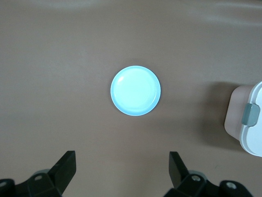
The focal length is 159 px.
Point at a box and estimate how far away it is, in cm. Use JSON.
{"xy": [249, 119], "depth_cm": 45.6}
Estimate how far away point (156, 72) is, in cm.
60.0
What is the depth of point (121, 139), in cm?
62.7
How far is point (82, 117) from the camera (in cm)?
61.9
